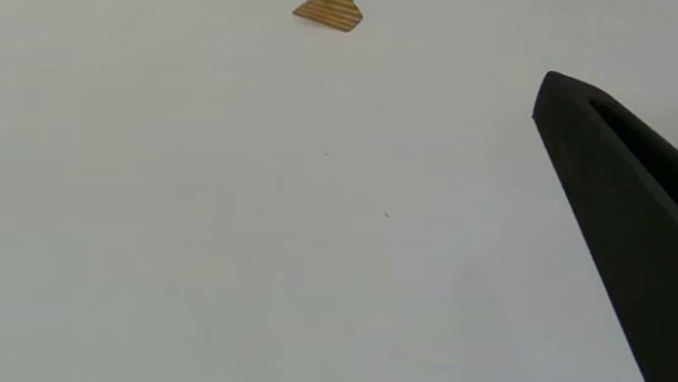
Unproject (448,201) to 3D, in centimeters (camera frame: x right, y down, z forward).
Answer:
(5.8, 0.5, 41.1)

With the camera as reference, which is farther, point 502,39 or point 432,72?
point 502,39

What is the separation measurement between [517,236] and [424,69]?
0.15 m

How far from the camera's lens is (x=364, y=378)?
33.0 centimetres

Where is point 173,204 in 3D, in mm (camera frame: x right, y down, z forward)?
(-92, 7, 390)

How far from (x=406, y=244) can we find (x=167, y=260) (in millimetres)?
124

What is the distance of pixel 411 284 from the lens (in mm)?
368

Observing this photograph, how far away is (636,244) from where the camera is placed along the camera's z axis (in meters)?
0.10

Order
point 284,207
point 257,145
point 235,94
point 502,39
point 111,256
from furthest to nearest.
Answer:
point 502,39
point 235,94
point 257,145
point 284,207
point 111,256

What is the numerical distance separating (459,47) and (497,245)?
0.18m

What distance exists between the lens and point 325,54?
1.646 ft

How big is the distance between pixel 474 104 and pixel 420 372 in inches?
7.93

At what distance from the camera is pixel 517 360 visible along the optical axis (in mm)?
345

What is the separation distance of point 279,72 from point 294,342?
0.685 feet

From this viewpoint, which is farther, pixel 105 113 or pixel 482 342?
pixel 105 113

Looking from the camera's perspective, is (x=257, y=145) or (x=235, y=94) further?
(x=235, y=94)

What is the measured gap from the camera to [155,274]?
1.167 ft

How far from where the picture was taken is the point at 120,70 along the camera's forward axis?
46.9 cm

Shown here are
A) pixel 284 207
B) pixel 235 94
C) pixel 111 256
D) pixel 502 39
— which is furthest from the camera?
pixel 502 39

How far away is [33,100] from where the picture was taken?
44.1 centimetres

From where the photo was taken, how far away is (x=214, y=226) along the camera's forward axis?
0.38 meters

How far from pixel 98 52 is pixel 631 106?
354 millimetres

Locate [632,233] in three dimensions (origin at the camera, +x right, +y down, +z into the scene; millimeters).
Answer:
(39, 5, 105)
